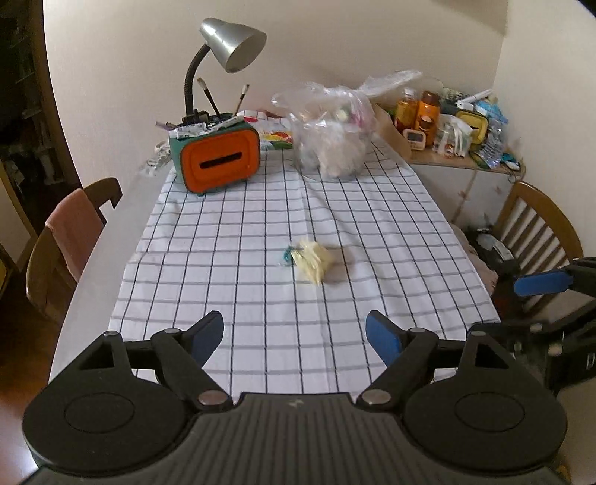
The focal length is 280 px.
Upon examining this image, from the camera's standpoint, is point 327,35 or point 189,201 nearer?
point 189,201

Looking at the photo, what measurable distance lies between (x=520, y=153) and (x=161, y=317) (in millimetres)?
1325

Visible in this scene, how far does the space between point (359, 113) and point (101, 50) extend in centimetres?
91.5

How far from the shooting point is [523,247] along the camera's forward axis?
0.85 meters

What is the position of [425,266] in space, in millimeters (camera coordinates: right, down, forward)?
(249, 34, 491)

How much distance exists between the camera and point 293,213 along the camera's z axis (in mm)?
586

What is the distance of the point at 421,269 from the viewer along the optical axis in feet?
1.60

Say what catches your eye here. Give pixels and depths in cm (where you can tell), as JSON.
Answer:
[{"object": "full clear plastic bag", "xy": [331, 141]}, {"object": "pale yellow snack packet", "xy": [312, 260], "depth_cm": 43.8}, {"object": "desk lamp", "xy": [231, 44], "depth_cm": 51.0}, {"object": "checked tablecloth", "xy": [231, 261], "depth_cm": 48.5}, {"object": "cluttered sideboard", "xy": [458, 149], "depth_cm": 77.1}, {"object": "orange tissue box", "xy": [219, 158], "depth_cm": 57.8}]

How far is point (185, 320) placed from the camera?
15.66 inches

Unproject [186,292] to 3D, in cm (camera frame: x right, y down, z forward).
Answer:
(-17.8, 7.1, 43.4)

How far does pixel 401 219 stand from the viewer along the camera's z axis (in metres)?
0.59

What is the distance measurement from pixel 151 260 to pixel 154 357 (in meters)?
0.45

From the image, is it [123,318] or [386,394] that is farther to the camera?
[123,318]

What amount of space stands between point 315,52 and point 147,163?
0.66 m

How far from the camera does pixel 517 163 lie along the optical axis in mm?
812

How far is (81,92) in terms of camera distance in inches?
27.37

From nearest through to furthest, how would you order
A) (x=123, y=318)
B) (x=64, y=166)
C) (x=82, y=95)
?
(x=123, y=318) → (x=82, y=95) → (x=64, y=166)

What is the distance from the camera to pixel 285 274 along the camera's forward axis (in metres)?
0.47
